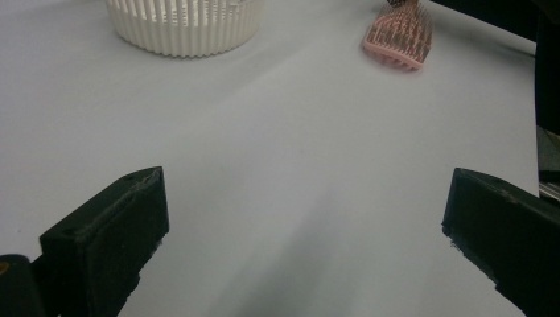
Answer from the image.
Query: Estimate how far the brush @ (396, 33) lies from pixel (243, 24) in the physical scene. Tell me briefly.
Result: Roughly 18.0 cm.
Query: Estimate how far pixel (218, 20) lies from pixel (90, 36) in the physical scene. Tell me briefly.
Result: Roughly 11.5 cm.
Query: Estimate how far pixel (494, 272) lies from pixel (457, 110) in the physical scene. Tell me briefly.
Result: Roughly 25.9 cm.
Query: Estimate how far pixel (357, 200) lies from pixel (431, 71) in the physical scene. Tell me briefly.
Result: Roughly 21.9 cm.
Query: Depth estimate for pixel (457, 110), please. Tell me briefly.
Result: The camera is 28.5 cm from pixel (457, 110).
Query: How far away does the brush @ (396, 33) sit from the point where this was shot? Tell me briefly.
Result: 32.5 cm, roughly.
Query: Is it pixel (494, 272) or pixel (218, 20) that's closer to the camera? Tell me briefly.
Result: That's pixel (494, 272).
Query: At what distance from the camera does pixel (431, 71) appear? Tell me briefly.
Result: The depth is 32.5 cm.
